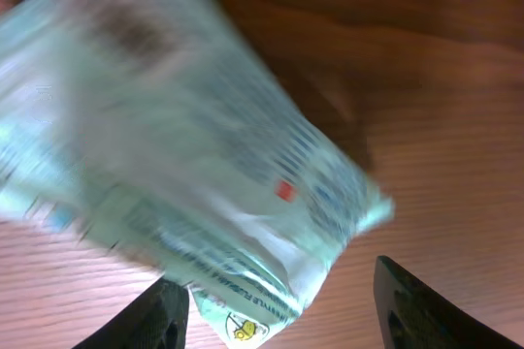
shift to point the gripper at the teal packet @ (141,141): Left 0.037 metres, up 0.042 metres
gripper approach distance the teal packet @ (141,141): 0.014 metres
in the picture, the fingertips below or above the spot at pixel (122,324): Above
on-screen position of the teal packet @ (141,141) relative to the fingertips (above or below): Above
